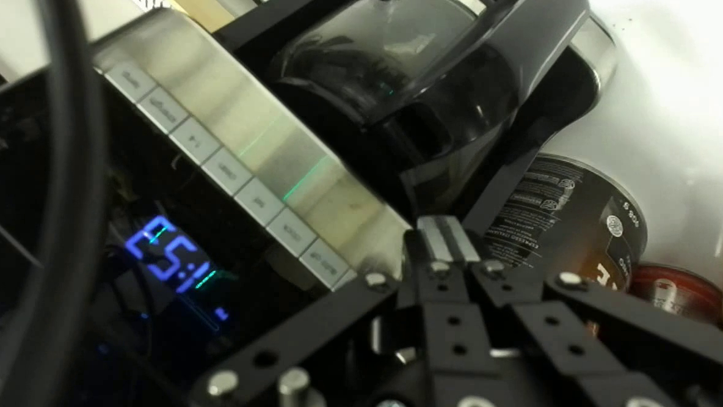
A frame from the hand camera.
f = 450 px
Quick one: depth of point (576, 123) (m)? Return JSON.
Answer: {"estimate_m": 0.362}
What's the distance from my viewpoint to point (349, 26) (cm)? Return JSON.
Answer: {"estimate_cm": 26.3}
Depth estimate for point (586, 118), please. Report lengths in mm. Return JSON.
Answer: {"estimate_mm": 355}
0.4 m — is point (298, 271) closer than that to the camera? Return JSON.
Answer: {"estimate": true}
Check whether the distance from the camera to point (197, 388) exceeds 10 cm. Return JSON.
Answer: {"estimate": false}
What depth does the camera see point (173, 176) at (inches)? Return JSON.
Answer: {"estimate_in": 6.5}
